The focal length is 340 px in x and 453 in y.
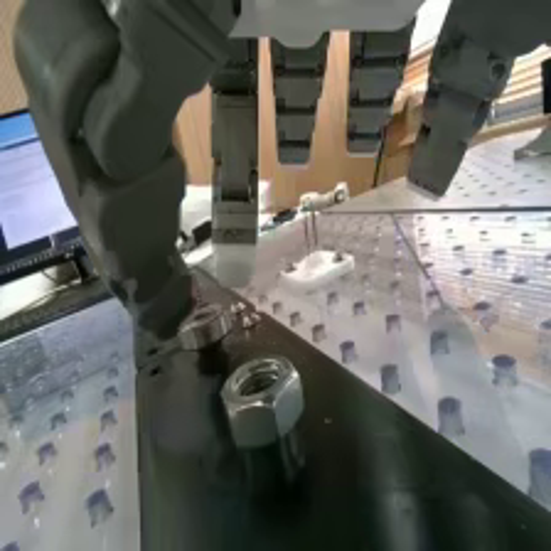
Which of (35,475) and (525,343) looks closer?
(525,343)

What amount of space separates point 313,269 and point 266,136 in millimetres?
2616

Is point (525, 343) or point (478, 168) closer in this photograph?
point (525, 343)

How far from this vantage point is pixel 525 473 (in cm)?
7.2

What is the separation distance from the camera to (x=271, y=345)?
0.464 ft

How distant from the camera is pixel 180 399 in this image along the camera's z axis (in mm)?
126

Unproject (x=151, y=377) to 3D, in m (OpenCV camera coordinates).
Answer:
(-0.057, 0.035, 0.151)

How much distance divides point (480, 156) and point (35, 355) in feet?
1.789

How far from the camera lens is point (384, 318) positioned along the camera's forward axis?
0.489ft

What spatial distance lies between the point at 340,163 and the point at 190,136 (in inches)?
54.50

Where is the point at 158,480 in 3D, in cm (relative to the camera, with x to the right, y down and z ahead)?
(-3.3, 4.3, 9.2)

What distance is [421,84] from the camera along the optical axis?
124.46 inches

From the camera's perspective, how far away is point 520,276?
0.144 m

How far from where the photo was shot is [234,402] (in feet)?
0.260

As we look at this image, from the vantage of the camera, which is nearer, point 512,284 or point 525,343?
point 525,343

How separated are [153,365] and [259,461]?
100 millimetres

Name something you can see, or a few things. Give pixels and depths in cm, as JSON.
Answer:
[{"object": "bearing", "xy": [205, 325], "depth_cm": 13.5}, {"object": "hex nut", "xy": [264, 399], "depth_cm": 7.6}]

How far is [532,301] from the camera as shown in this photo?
125mm
